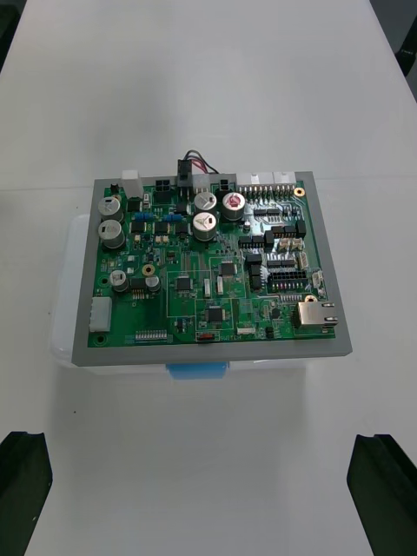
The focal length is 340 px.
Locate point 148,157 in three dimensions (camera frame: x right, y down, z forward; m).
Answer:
(-0.080, -0.178, 0.501)

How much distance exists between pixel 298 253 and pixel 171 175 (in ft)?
0.931

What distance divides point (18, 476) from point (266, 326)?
0.180m

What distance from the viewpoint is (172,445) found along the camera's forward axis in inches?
13.13

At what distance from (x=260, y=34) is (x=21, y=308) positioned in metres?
0.645

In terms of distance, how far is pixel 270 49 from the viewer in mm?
620

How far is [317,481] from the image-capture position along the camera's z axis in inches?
12.48

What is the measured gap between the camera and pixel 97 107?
554 millimetres

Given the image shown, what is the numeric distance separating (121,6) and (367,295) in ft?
2.452

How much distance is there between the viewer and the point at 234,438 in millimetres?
335

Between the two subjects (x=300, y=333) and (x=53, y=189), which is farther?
(x=53, y=189)

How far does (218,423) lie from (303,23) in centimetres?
73.9

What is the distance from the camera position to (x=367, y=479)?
92 millimetres

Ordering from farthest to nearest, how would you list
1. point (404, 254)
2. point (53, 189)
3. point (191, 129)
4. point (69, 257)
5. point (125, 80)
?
point (125, 80)
point (191, 129)
point (53, 189)
point (404, 254)
point (69, 257)

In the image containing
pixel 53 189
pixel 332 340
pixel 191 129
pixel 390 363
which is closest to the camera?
pixel 332 340

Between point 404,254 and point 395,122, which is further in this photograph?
point 395,122

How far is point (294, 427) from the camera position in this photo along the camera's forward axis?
33.8 centimetres

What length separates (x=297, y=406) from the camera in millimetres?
347

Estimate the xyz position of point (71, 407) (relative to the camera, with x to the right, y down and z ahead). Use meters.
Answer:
(-0.136, 0.132, 0.350)

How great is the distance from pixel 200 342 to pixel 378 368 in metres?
0.233

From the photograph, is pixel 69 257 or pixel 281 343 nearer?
pixel 281 343

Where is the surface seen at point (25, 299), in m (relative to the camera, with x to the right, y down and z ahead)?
(-0.209, 0.024, 0.399)

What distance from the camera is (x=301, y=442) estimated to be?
1.090ft
